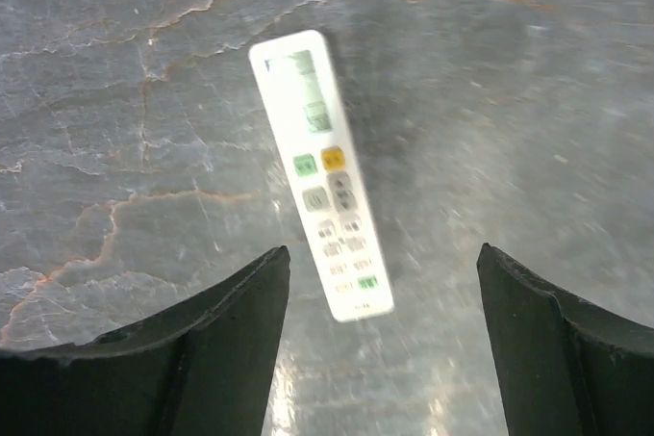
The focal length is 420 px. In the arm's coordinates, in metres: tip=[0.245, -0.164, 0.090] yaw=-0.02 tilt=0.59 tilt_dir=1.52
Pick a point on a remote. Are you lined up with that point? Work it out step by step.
Remote: at (291, 64)
Going straight down, the gripper lands at: (382, 197)
Gap right in the picture ≈ -0.041 m
Gap up in the picture ≈ 0.069 m
Picture right, in the arm's axes = (cos(yaw), sin(yaw)) = (cos(-0.02), sin(-0.02)) = (1.000, -0.020)
Picture up, in the arm's axes = (-sin(yaw), cos(yaw)) = (0.020, 1.000)
Move = gap right * picture right + gap up * picture up = -0.041 * (1.000, -0.020) + 0.069 * (0.020, 1.000) = (-0.040, 0.070) m
New position = tip + move = (0.245, -0.164) + (-0.040, 0.070) = (0.205, -0.094) m
Length of the move = sqrt((-0.040)^2 + 0.070^2) = 0.081 m
Lined up (within 0.02 m)? 0.081 >= 0.02, so no
